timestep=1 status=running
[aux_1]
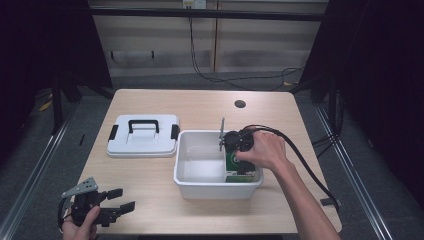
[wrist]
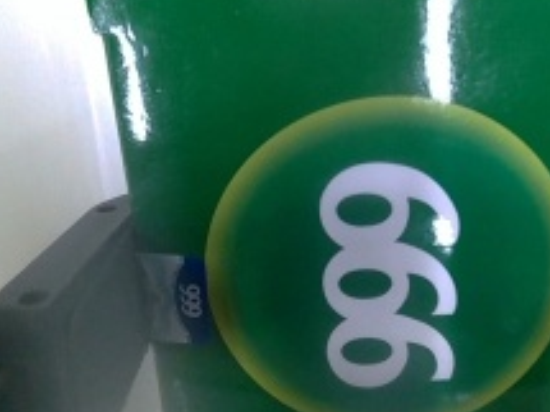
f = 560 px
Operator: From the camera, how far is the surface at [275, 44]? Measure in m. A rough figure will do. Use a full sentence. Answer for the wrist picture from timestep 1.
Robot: The surface at [275, 44] sits 0.07 m from the camera.
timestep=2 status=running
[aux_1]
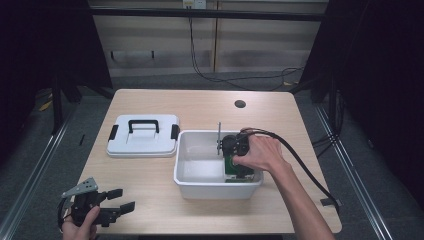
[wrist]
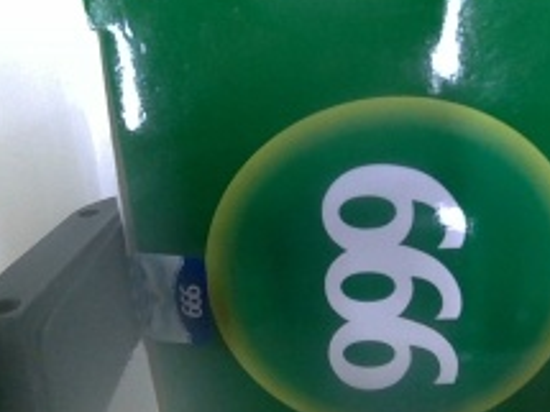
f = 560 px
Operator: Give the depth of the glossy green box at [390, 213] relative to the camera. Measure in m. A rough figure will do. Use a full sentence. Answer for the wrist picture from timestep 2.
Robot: From where the picture was taken, the glossy green box at [390, 213] is about 0.07 m away.
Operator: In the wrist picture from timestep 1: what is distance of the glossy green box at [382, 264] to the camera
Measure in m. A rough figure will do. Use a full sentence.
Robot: From the lens, the glossy green box at [382, 264] is about 0.08 m away.
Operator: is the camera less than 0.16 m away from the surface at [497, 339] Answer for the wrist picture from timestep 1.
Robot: Yes.
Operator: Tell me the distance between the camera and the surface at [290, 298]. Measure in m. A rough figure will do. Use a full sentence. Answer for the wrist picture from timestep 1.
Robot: The z-distance from the camera to the surface at [290, 298] is 0.08 m.
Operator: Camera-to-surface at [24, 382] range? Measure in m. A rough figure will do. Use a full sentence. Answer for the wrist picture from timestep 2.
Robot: The camera sees the surface at [24, 382] at a depth of 0.07 m.
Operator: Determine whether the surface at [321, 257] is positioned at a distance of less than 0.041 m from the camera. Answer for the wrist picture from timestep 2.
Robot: No.
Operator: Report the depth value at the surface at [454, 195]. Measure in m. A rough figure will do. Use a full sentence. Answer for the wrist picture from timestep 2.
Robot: The camera is separated from the surface at [454, 195] by 0.07 m.
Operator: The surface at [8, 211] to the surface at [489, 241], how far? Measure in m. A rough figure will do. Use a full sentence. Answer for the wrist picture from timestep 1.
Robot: The estimated distance from the surface at [489, 241] to the surface at [8, 211] is 0.17 m.
